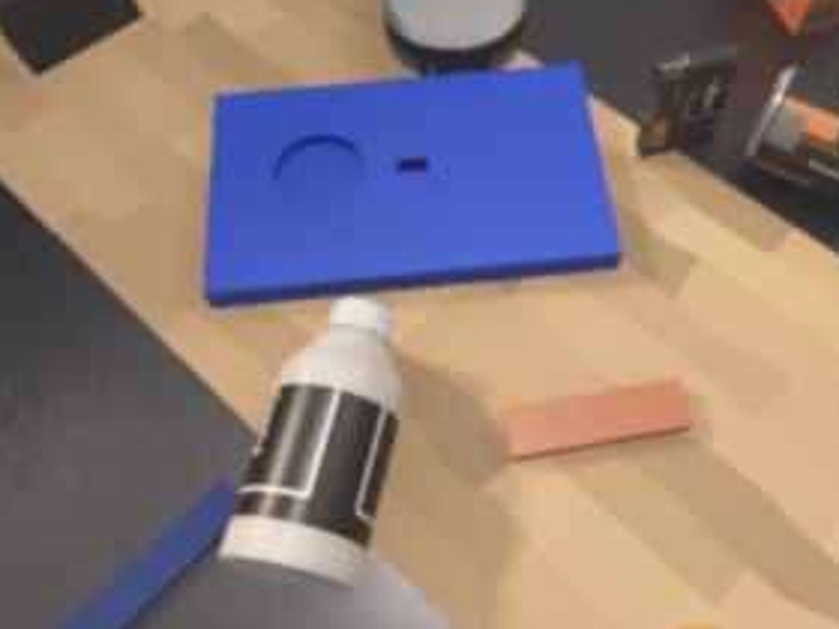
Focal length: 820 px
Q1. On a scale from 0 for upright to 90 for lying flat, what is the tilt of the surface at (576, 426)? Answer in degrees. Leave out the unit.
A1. 89

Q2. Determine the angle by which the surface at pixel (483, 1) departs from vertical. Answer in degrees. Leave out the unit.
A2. 90

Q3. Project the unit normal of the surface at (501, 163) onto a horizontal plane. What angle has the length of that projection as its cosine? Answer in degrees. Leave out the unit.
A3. 90

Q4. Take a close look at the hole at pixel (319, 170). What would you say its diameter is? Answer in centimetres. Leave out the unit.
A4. 4.9

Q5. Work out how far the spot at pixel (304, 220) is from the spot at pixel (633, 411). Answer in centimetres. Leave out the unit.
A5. 19.2

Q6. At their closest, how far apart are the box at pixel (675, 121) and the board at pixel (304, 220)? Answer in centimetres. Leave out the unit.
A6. 2.4

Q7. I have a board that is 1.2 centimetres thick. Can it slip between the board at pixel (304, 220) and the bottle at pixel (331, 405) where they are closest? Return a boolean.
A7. True

